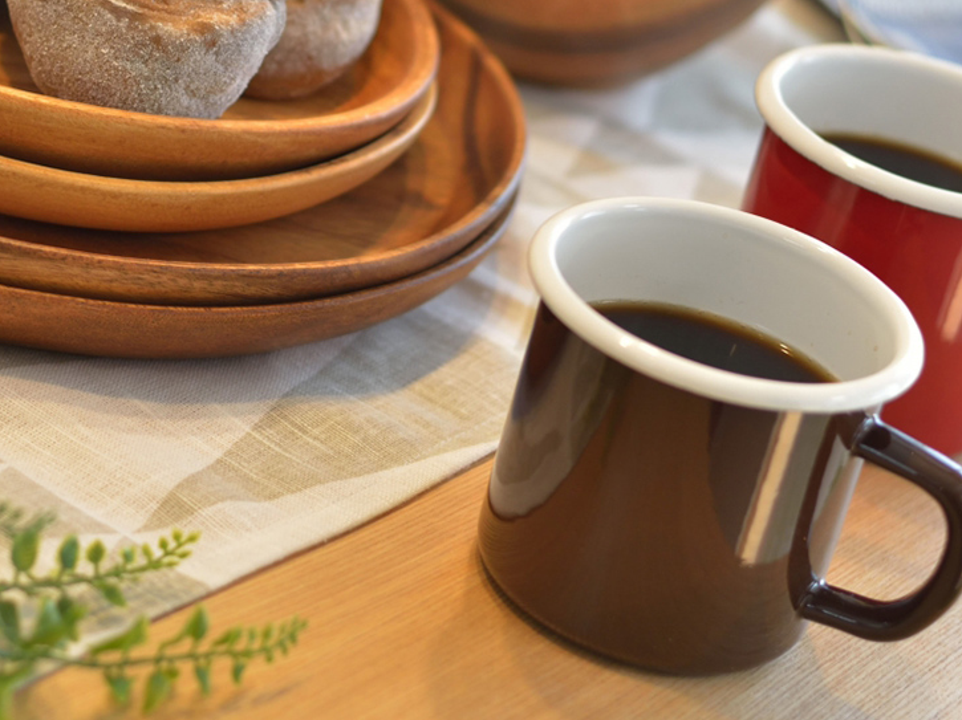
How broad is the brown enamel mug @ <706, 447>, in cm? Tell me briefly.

The brown enamel mug @ <706, 447> has a width of 9.4 centimeters.

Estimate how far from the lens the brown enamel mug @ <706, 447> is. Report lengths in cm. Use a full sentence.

The brown enamel mug @ <706, 447> has a depth from the camera of 54.3 centimeters.

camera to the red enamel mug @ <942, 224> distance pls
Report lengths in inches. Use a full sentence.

The camera sees the red enamel mug @ <942, 224> at a depth of 24.4 inches.

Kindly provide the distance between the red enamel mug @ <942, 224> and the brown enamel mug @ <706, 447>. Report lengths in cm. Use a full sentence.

The distance separating the red enamel mug @ <942, 224> and the brown enamel mug @ <706, 447> is roughly 11.1 centimeters.

